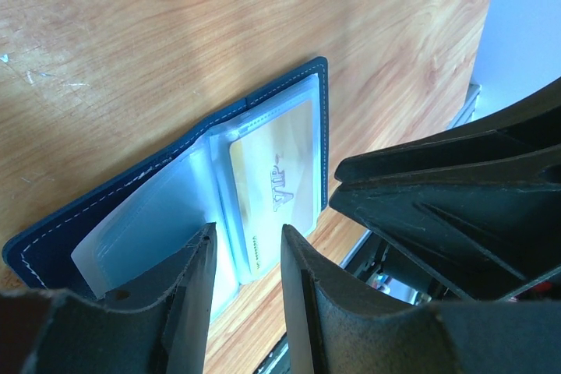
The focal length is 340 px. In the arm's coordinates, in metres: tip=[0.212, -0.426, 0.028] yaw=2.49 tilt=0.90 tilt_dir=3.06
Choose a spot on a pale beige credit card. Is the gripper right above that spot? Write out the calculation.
Pale beige credit card: pixel (273, 151)
Where the gripper would land: (235, 223)
Error right in the image ≈ 0.023 m
Error up in the image ≈ 0.030 m
Image right, in the arm's axes = (cos(yaw), sin(yaw)) = (cos(2.49), sin(2.49)) = (-0.795, 0.606)
Image up, in the arm's axes = (-sin(yaw), cos(yaw)) = (-0.606, -0.795)
Move = error right · image right + error up · image up = 0.023 · (-0.795, 0.606) + 0.030 · (-0.606, -0.795) = (-0.036, -0.010) m
Goal = tip + move = (0.212, -0.426) + (-0.036, -0.010) = (0.176, -0.436) m
Length of the move = √((-0.036)² + (-0.010)²) = 0.037 m
Lined up (within 0.02 m)? 0.037 ≥ 0.02, so no
